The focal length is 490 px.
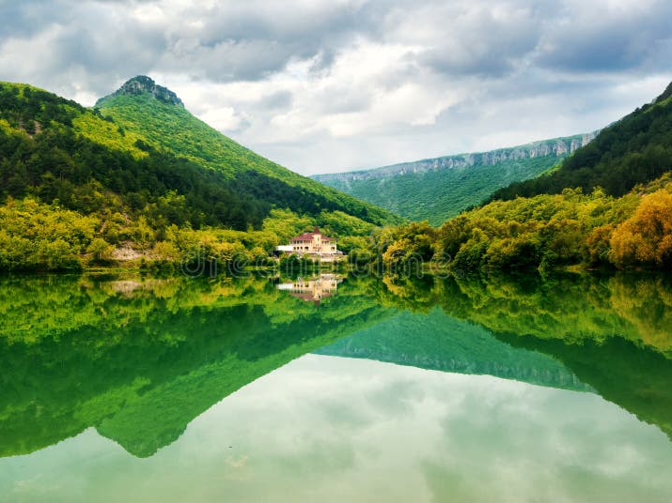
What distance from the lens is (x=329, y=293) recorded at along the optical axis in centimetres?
4809

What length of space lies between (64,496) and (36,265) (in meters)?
74.3

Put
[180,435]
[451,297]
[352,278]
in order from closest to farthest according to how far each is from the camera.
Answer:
[180,435]
[451,297]
[352,278]

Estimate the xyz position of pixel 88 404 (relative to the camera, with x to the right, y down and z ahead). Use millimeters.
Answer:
(-5989, 3726, 11624)

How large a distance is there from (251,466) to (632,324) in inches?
741

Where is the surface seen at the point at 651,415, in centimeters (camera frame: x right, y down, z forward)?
(645, 336, 1014)

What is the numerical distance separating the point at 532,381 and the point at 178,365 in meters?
10.9

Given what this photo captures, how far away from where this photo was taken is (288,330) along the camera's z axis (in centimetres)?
2432

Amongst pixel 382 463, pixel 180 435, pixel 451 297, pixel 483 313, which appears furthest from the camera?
pixel 451 297

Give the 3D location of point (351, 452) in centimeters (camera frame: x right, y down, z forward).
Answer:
(26, 355, 856)

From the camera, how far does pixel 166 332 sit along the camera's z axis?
21.7 m

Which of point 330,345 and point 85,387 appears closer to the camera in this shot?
point 85,387

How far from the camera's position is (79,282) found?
53001 mm

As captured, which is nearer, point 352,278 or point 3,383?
point 3,383

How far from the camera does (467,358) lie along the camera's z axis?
16.8 metres

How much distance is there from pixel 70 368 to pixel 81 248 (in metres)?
67.6

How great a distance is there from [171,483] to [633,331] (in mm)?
18222

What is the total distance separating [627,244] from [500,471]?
4743 cm

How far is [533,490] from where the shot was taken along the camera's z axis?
23.5 feet

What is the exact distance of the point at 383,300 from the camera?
37.1m

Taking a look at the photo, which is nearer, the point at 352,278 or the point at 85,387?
the point at 85,387

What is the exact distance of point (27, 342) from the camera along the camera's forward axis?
1896 centimetres

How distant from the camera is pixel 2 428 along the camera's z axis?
9909mm
